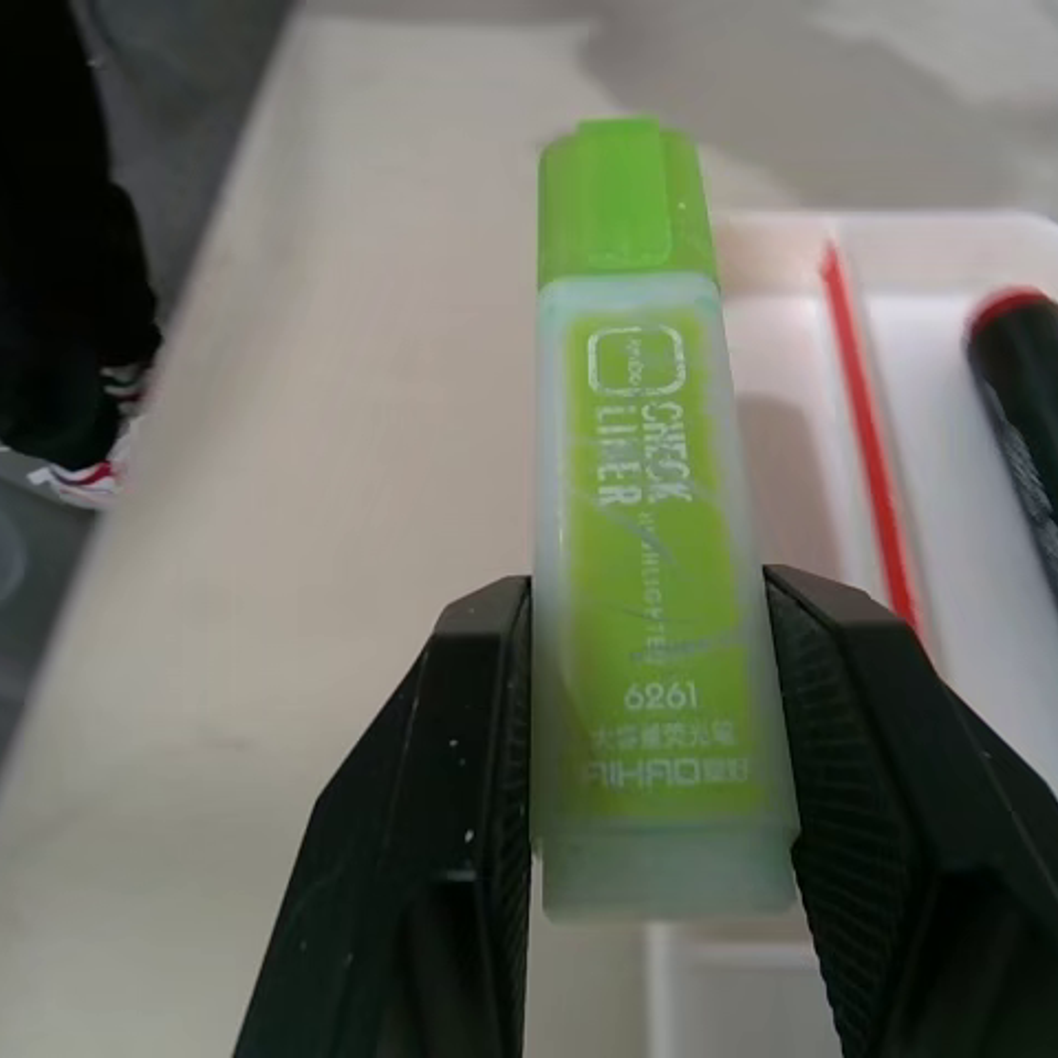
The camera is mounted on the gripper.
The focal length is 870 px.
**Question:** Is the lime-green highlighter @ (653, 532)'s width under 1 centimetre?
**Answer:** No

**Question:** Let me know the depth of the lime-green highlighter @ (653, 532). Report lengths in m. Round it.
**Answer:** 0.09 metres

